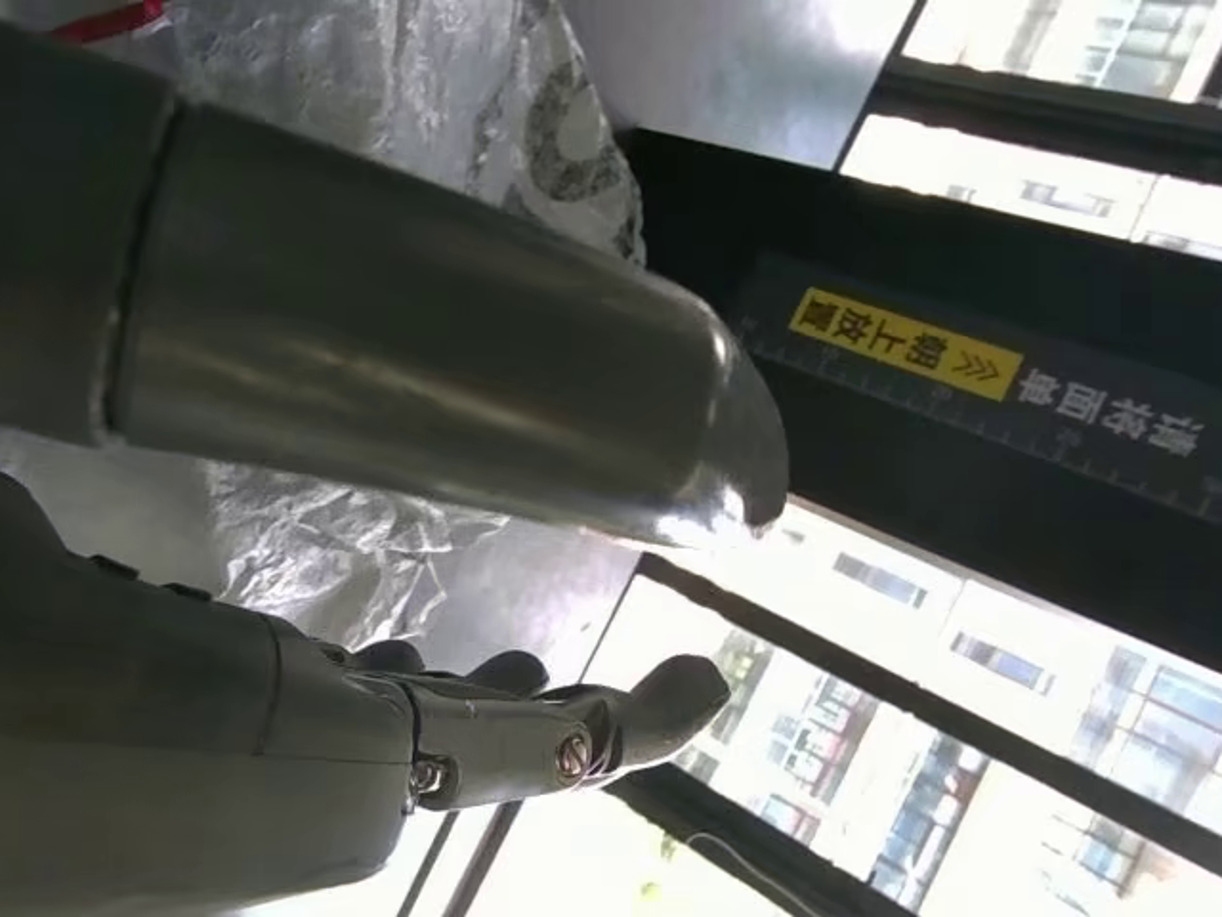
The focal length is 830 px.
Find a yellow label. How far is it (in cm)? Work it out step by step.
Pixel: (892, 339)
Opposite edges: (798, 309), (1013, 378)
Apparent size = √((1013 - 798)² + (378 - 309)²) = 226 px
Actual size ≈ 8.3 cm
Depth = focal length · actual size / apparent size = 830 · 8.3 / 226 = 30.5 cm
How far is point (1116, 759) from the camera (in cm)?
139.4
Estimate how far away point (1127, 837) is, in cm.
134.7
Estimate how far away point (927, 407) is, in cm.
30.9
